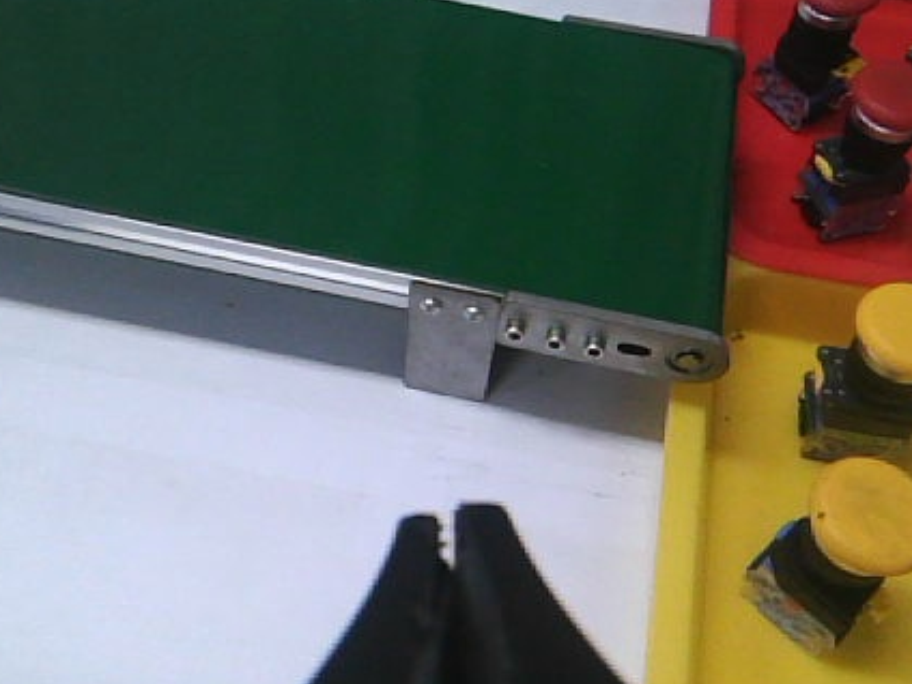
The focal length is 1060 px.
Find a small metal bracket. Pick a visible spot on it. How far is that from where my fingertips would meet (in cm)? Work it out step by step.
Where the fingertips would meet: at (470, 594), depth: about 11.7 cm
Small metal bracket: at (452, 319), depth: about 38.4 cm
Forward = object depth - fingertip depth = 38.4 - 11.7 = 26.7 cm
Right of the fingertips: about 0.1 cm
Down from the fingertips: about -2.6 cm
Distance = sqrt(forward^2 + right^2 + down^2) = sqrt(26.7^2 + 0.1^2 + (-2.6)^2) = 26.8 cm
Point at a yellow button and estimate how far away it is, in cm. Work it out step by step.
Location: (872, 517)
Edges: (873, 459), (873, 575)
Span in the image = 575 - 459 = 116 px
Physical span: about 3.6 cm
Distance from the camera = focal length * physical span / span in the image = 1060 * 3.6 / 116 = 32.9 cm
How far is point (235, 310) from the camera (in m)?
0.446
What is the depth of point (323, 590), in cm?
37.7
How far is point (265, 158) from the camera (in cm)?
40.0
